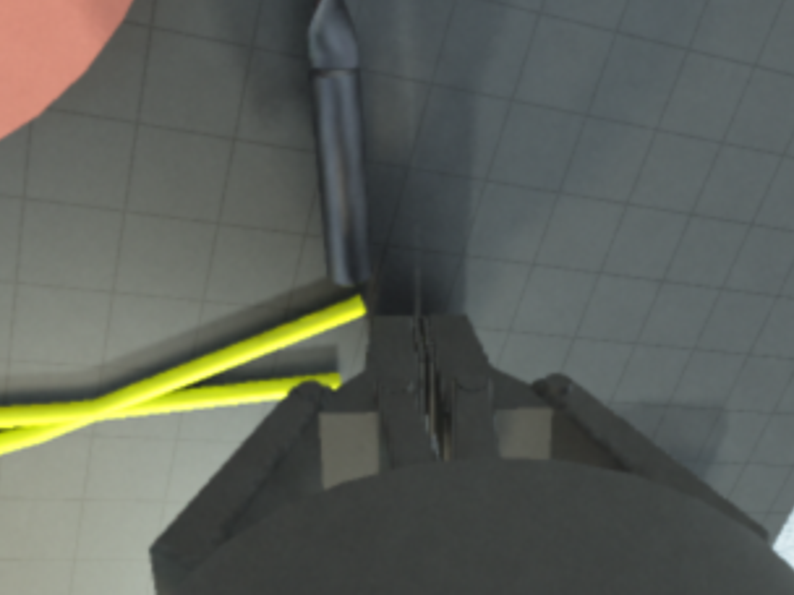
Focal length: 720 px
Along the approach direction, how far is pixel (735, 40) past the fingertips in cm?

~1.2cm

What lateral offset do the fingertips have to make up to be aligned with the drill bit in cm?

Left: 1.8cm

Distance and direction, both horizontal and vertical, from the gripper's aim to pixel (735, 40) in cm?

Right: 6.5cm; up: 6.7cm

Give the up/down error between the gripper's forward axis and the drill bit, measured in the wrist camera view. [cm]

Up: 7.3cm

